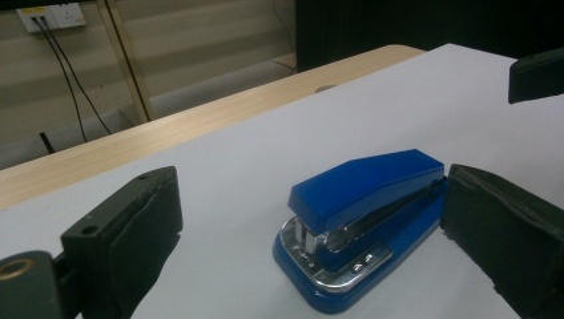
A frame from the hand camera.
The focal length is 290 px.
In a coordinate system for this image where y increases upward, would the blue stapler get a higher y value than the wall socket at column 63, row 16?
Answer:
No.
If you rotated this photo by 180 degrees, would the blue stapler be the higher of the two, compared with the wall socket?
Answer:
Yes.
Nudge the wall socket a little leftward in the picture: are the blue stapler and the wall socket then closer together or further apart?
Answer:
Further apart.
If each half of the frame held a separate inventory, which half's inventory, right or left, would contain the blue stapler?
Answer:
Right.
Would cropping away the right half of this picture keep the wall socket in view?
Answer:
Yes.
